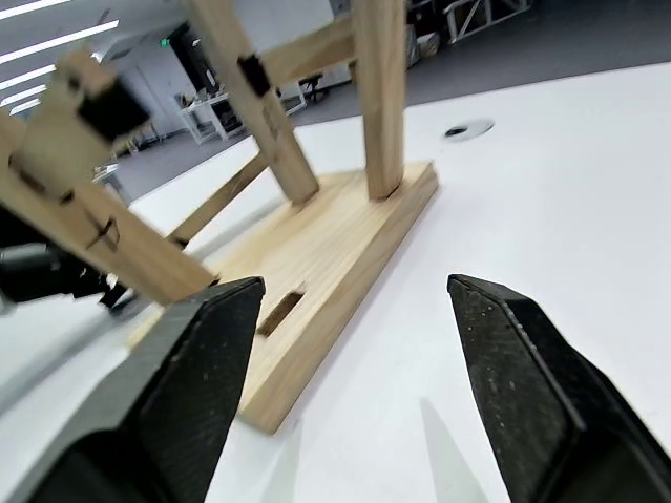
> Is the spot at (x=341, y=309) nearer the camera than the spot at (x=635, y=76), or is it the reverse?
The spot at (x=341, y=309).
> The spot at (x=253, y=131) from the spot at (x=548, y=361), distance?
28.3cm.
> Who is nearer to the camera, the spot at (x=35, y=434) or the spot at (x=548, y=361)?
The spot at (x=548, y=361).
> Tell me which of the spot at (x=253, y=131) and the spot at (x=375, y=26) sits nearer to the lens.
The spot at (x=375, y=26).
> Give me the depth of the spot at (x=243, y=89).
26.6cm.
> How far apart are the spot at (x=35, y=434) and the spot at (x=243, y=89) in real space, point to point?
29.7cm.
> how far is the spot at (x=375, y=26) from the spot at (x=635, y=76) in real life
28.9cm.
